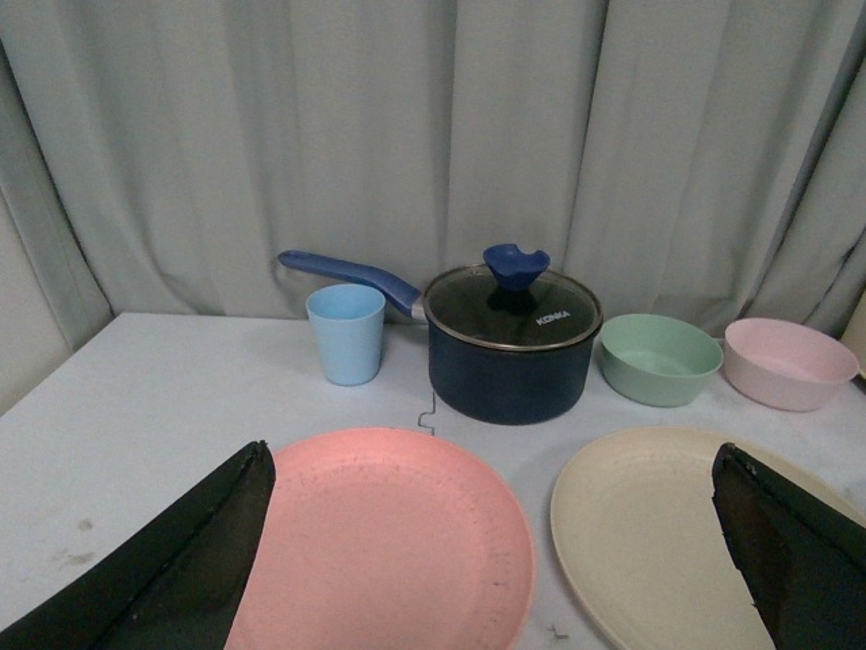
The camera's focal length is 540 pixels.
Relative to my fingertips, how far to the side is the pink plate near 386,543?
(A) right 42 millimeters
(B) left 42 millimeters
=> (B)
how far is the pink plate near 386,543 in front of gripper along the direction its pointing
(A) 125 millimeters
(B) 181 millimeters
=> (B)
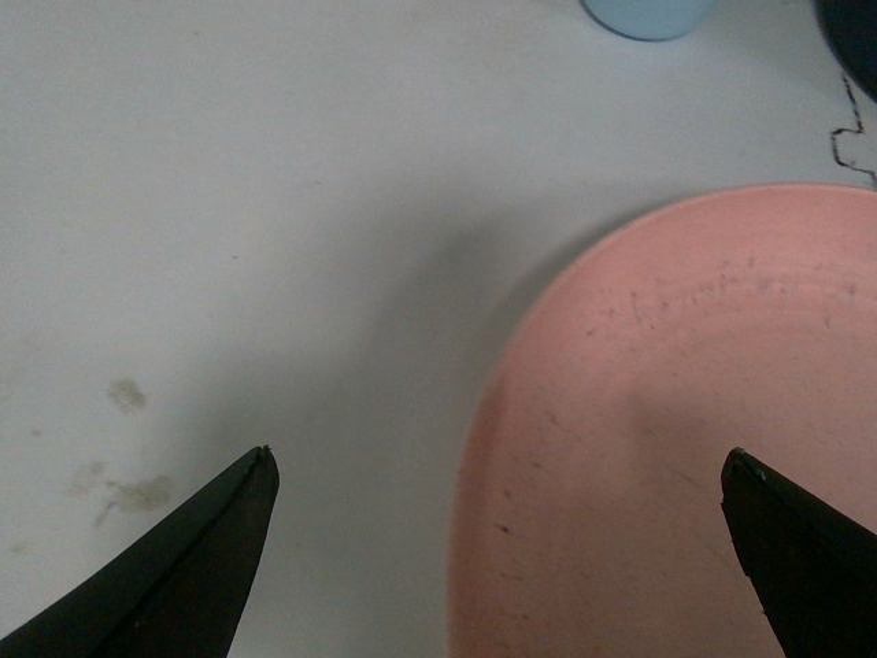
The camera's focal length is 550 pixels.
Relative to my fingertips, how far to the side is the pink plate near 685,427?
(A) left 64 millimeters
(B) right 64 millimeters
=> (B)
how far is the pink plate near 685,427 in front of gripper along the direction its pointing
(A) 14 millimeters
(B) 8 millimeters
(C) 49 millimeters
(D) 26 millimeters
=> (C)
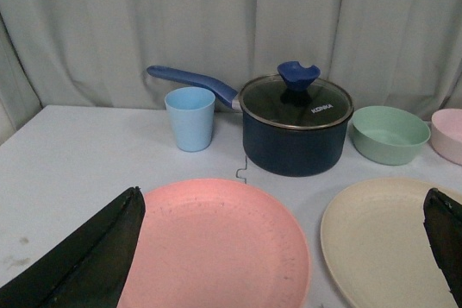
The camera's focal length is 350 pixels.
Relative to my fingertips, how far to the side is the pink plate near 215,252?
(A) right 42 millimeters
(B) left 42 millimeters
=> (B)
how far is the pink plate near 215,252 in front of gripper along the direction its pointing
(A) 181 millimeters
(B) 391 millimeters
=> (A)
